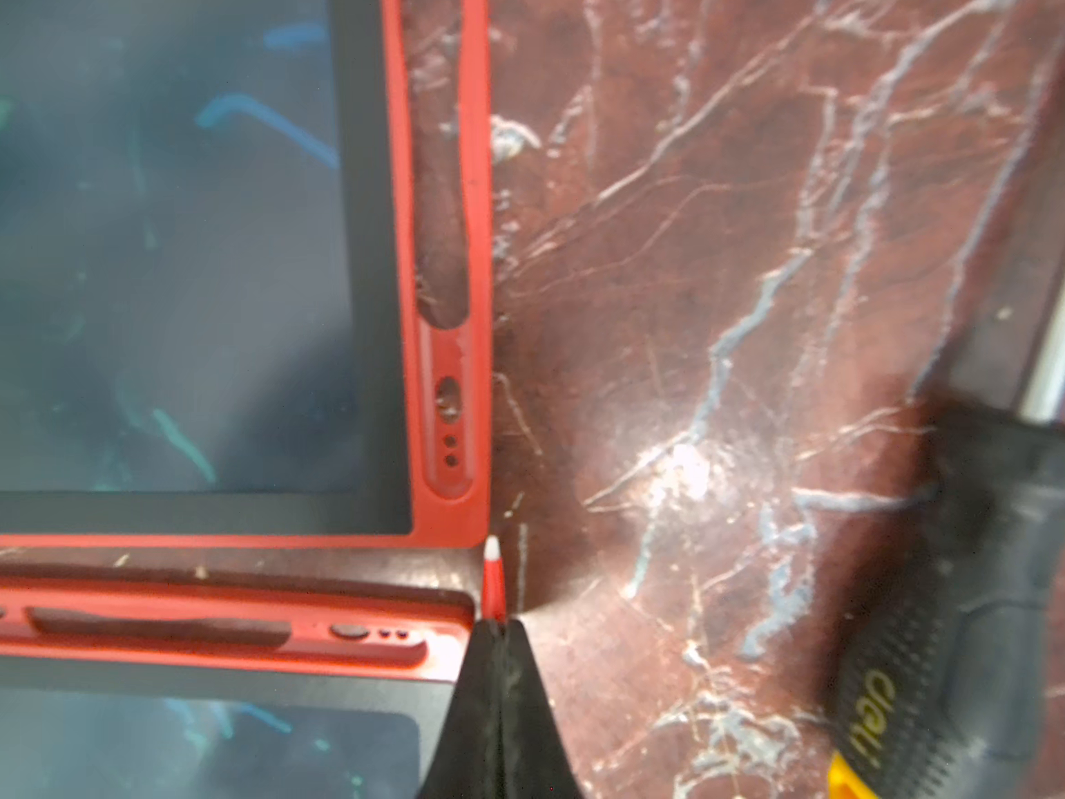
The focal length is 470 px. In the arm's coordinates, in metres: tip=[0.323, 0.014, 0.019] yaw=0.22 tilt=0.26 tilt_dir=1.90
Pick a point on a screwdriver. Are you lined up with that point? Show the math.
Screwdriver: at (941, 668)
Where the gripper would land: (498, 612)
Gap right in the picture ≈ 0.077 m
Gap up in the picture ≈ 0.006 m (measured in the arm's xy plane; from this camera angle, the point appears below the landing spot)
Picture right, in the arm's axes = (cos(yaw), sin(yaw)) = (cos(0.22), sin(0.22)) = (0.976, 0.218)
Picture up, in the arm's axes = (-sin(yaw), cos(yaw)) = (-0.218, 0.976)
Move = gap right · picture right + gap up · picture up = 0.077 · (0.976, 0.218) + 0.006 · (-0.218, 0.976) = (0.074, 0.023) m
Target = tip + move = (0.323, 0.014) + (0.074, 0.023) = (0.397, 0.037) m
Length of the move = √(0.074² + 0.023²) = 0.077 m
Lined up (within 0.02 m)? 0.077 ≥ 0.02, so no
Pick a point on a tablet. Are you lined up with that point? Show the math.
Tablet: at (144, 354)
Where the gripper would land: (498, 612)
Gap right in the picture ≈ -0.069 m
Gap up in the picture ≈ 0.054 m
Picture right, in the arm's axes = (cos(yaw), sin(yaw)) = (cos(0.22), sin(0.22)) = (0.976, 0.218)
Picture up, in the arm's axes = (-sin(yaw), cos(yaw)) = (-0.218, 0.976)
Move = gap right · picture right + gap up · picture up = -0.069 · (0.976, 0.218) + 0.054 · (-0.218, 0.976) = (-0.079, 0.038) m
Target = tip + move = (0.323, 0.014) + (-0.079, 0.038) = (0.244, 0.052) m
Length of the move = √((-0.079)² + 0.038²) = 0.088 m
Lined up (within 0.02 m)? 0.088 ≥ 0.02, so no
